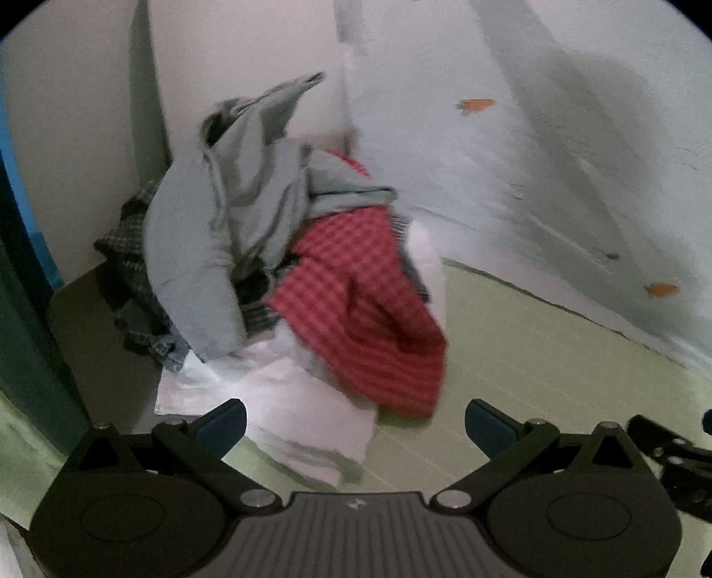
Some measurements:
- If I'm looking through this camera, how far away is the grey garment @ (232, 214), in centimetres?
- 33.9 cm
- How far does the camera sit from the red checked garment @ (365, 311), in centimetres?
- 33.5 cm
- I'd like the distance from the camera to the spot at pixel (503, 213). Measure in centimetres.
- 54.7 cm
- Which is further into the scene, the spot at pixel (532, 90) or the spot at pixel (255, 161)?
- The spot at pixel (532, 90)
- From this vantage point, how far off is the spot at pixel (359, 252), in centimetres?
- 33.8 cm
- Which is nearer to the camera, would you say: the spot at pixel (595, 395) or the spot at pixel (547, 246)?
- The spot at pixel (595, 395)
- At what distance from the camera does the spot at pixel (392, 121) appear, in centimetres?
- 58.4 cm
